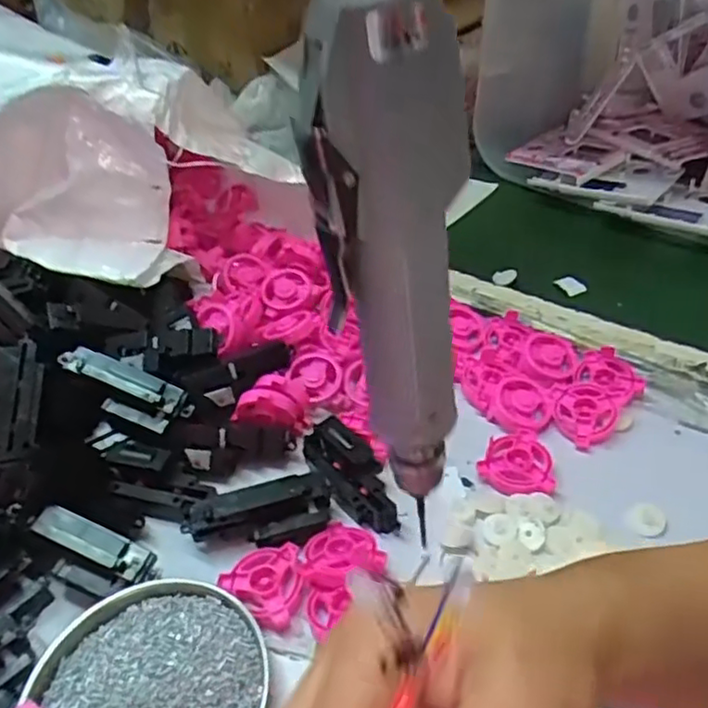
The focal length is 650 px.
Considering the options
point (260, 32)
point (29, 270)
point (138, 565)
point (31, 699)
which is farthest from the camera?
point (260, 32)

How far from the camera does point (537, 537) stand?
436 millimetres

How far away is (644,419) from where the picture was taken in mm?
519

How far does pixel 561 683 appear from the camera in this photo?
0.18 m

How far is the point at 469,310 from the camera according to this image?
2.031 feet

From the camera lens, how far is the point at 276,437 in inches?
20.13

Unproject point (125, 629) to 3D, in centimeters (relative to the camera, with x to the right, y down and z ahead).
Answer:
(-14.1, 17.0, 40.3)

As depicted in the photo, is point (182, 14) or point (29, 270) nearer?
point (29, 270)

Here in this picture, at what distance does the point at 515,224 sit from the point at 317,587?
1.802 ft

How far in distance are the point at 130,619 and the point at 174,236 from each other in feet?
1.32

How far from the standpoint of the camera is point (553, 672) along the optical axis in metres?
0.18

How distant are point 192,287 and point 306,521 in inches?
12.73

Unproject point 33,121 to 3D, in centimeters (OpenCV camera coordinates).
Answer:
(-29.4, -21.3, 59.8)

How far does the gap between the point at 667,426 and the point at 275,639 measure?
335mm

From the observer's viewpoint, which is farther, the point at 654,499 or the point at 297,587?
the point at 654,499

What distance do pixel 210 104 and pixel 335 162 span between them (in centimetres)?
48.8

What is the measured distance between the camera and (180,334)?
546mm

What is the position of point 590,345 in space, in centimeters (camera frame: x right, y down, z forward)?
(20.7, -0.8, 56.9)

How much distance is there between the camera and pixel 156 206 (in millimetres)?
619

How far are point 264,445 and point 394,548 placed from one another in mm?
135

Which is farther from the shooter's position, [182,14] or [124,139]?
[182,14]

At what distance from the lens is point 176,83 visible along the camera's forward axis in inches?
21.80

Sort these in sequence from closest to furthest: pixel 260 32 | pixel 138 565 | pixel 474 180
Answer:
1. pixel 138 565
2. pixel 474 180
3. pixel 260 32
